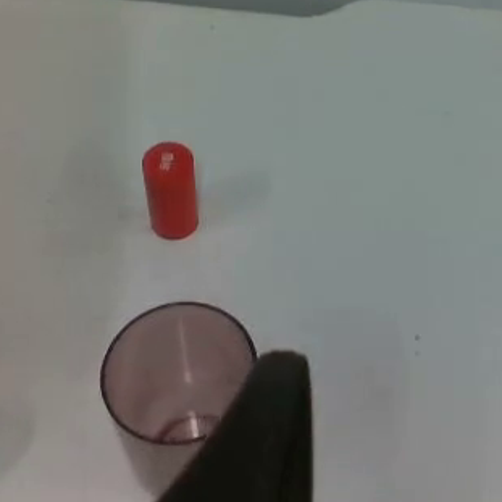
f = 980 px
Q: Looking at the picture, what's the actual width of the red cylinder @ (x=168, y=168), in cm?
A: 2.6 centimetres
